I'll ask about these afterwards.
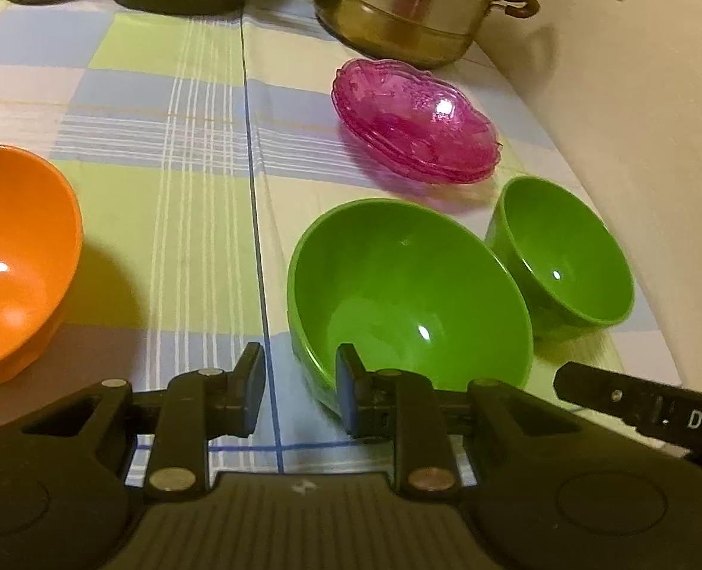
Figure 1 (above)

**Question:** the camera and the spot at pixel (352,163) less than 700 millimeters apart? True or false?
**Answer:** True.

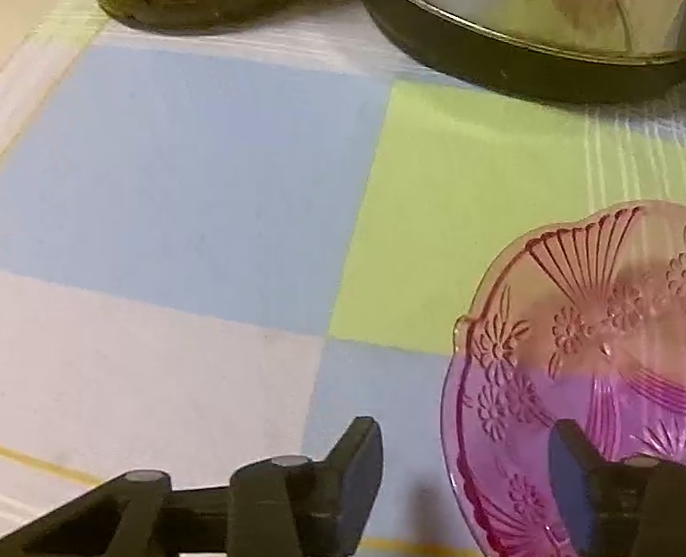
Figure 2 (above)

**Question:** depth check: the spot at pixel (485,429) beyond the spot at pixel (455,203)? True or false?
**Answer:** False.

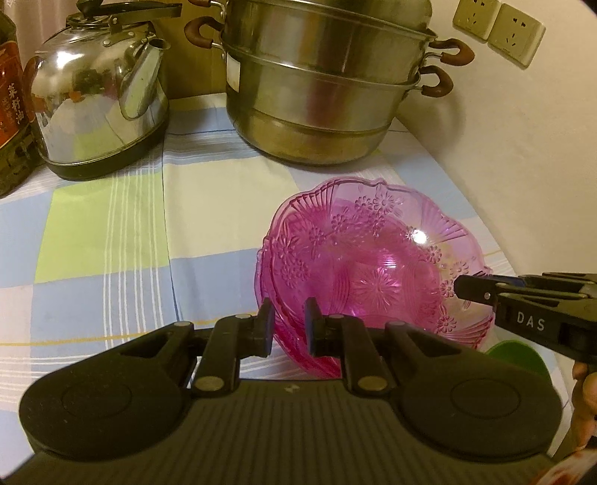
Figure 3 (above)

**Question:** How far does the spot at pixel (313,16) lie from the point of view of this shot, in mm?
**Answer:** 210 millimeters.

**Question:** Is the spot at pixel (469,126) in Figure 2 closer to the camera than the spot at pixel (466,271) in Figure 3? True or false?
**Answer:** False.

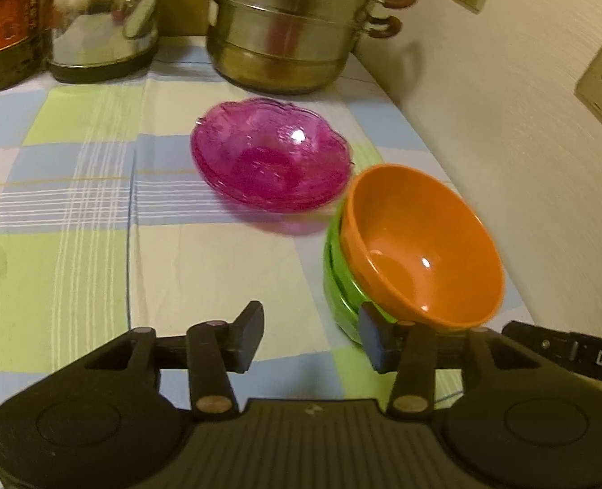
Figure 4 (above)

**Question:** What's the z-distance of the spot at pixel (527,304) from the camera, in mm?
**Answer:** 390 millimeters.

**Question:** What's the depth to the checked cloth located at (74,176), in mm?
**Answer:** 328 millimeters.

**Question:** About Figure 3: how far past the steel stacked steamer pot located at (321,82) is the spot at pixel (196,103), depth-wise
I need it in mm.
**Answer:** 175 millimeters.

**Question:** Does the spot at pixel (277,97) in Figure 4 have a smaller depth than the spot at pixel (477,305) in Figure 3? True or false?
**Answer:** False.

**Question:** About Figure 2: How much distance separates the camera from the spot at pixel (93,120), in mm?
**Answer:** 310 millimeters.

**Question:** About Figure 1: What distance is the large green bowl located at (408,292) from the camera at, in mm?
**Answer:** 306 millimeters.

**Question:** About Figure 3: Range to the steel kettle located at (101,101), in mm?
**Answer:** 248 millimeters.

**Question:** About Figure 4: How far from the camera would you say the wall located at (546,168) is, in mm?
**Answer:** 345 millimeters.

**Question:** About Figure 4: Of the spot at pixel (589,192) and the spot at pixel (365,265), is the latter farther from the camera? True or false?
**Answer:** False.

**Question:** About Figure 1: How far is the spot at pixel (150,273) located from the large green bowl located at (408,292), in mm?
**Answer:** 178 millimeters.

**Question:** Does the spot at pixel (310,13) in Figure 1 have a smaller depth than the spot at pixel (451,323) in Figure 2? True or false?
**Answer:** False.

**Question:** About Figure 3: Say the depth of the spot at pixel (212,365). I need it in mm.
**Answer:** 68 millimeters.

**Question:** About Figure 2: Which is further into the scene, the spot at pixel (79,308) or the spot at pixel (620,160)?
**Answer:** The spot at pixel (620,160).

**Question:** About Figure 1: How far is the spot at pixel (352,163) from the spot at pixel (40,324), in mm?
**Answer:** 320 millimeters.

